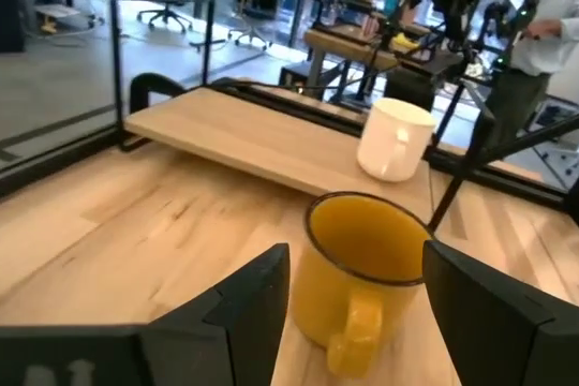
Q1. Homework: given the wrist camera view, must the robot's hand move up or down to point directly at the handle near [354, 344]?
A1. Down.

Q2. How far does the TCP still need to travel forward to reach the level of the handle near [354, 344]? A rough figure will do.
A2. 0.08 meters.

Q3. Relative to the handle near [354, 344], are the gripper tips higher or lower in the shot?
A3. Higher.

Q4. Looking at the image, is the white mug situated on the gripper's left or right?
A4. Right.

